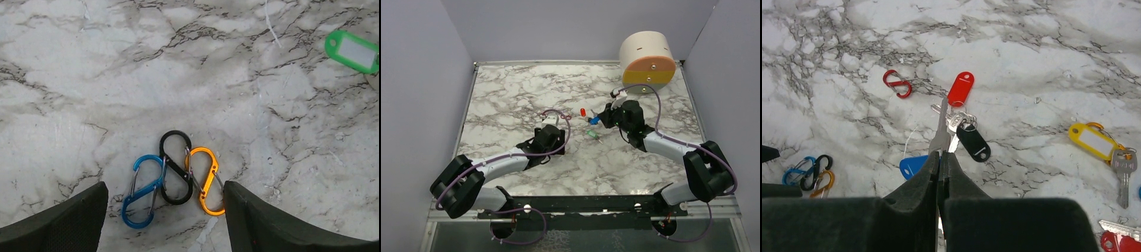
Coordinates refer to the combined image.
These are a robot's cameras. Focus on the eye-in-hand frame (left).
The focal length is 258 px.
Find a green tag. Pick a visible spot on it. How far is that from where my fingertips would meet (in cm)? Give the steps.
Where the fingertips would meet: at (165, 187), depth ≈ 14.9 cm
Green tag: at (353, 51), depth ≈ 19.4 cm
Forward = object depth - fingertip depth = 19.4 - 14.9 = 4.5 cm
Right of the fingertips ≈ 14.1 cm
Down from the fingertips ≈ -9.8 cm
Total distance = √(forward² + right² + down²) = √(4.5² + 14.1² + (-9.8)²) = 17.8 cm
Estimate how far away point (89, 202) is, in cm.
11.5
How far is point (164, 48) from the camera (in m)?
0.177
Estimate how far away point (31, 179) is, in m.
0.169
